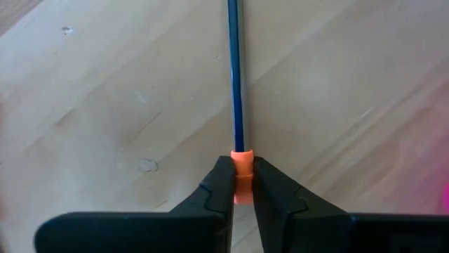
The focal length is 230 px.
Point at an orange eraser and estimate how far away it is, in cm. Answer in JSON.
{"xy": [242, 157], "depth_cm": 9.8}
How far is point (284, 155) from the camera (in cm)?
10.4
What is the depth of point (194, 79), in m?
0.10
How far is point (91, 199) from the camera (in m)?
0.10
